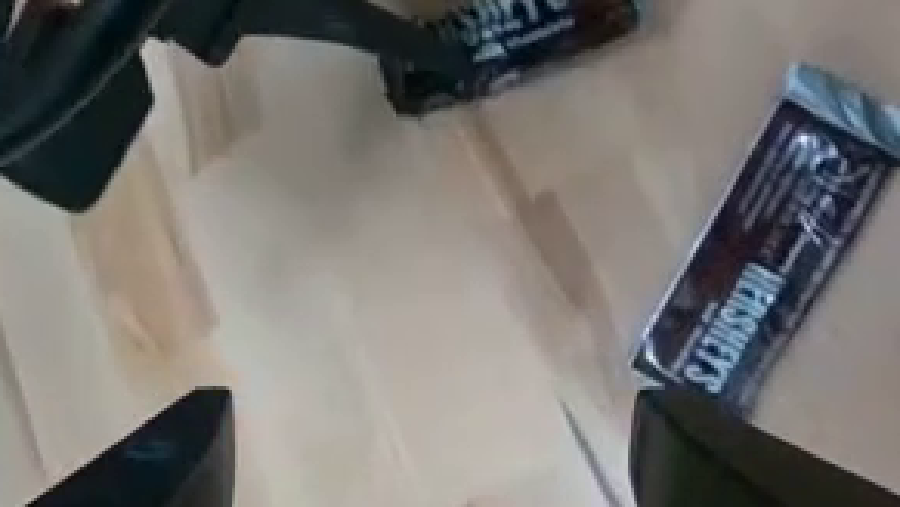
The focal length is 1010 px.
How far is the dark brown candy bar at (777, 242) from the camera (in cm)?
22.3
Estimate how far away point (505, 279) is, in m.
0.268
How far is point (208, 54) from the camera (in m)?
0.224
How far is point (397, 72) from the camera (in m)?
0.284
